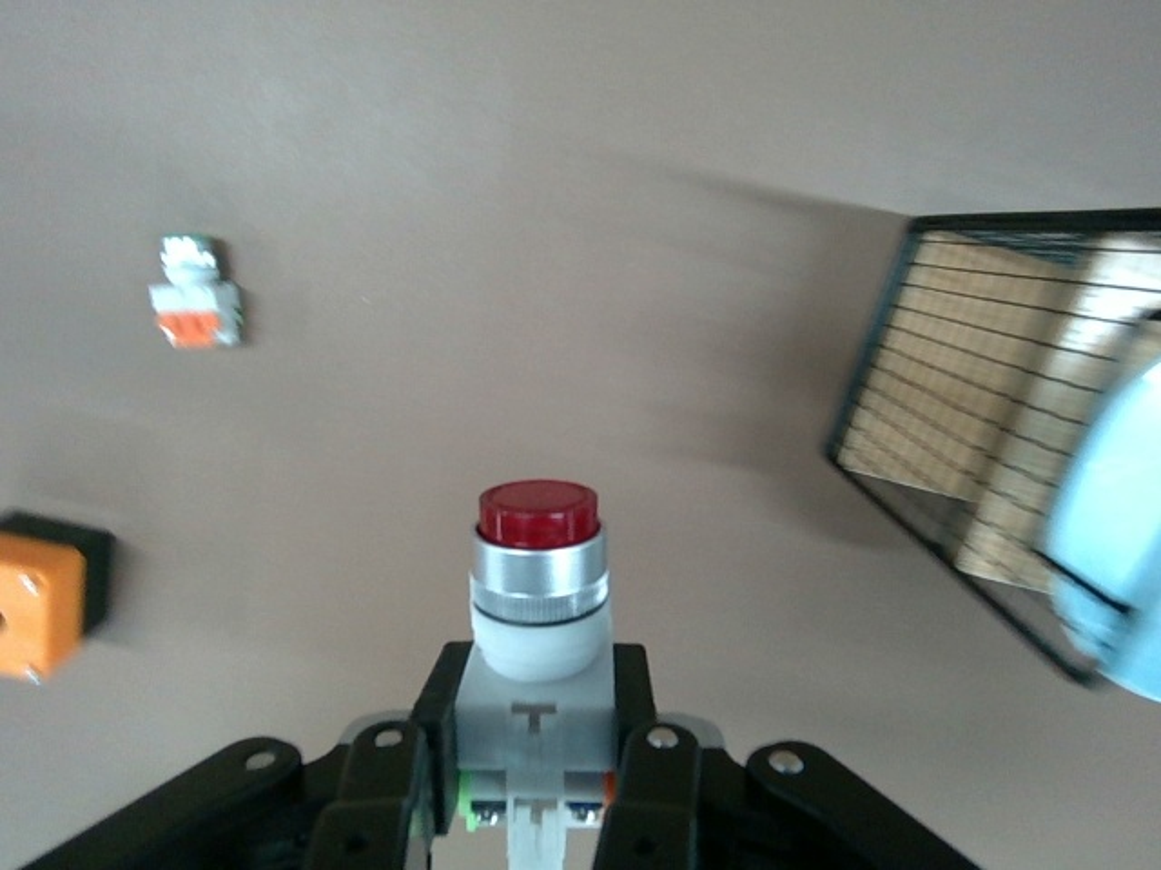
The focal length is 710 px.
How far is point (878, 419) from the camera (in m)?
0.42
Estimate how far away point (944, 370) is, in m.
0.37
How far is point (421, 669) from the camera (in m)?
0.51
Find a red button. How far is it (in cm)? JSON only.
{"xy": [526, 515], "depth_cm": 13.0}
